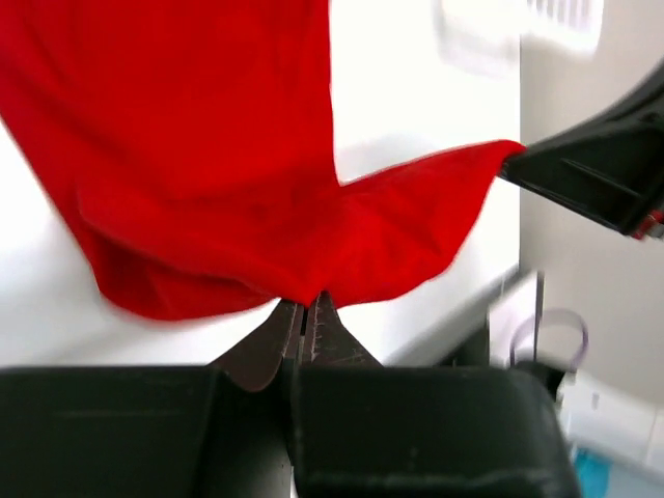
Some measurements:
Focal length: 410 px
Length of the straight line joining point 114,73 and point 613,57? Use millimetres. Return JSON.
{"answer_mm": 654}
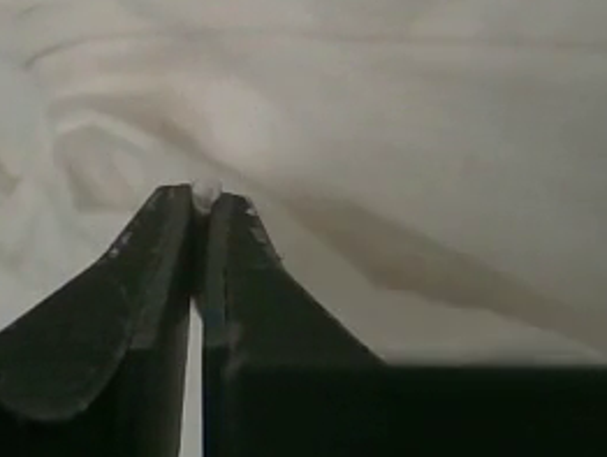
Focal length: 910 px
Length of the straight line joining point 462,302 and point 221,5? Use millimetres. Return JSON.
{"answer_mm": 80}
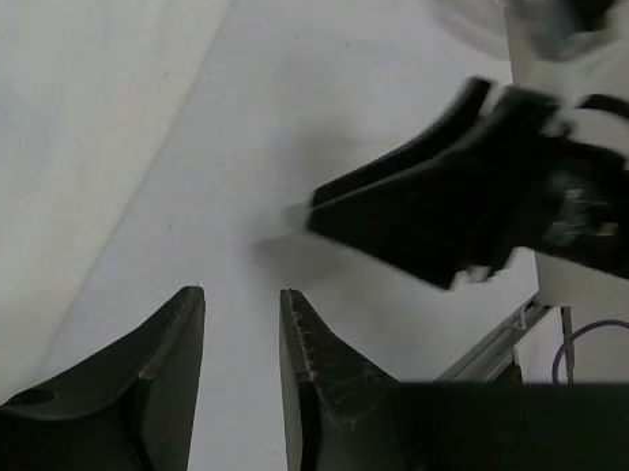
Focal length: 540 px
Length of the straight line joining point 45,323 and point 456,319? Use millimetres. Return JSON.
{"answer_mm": 413}
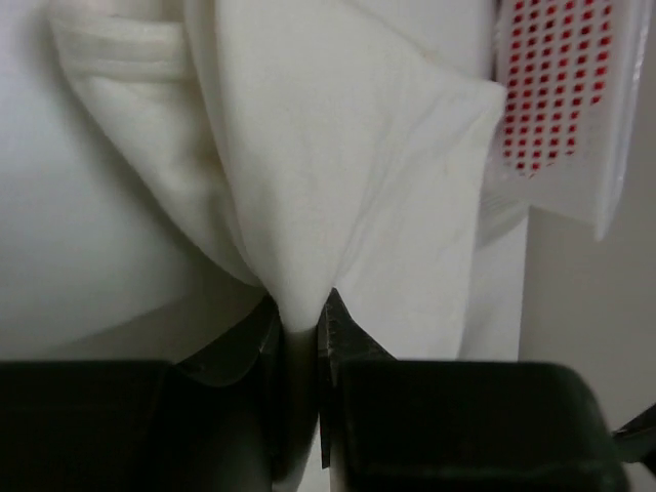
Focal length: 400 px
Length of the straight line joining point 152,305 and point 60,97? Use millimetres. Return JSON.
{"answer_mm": 66}
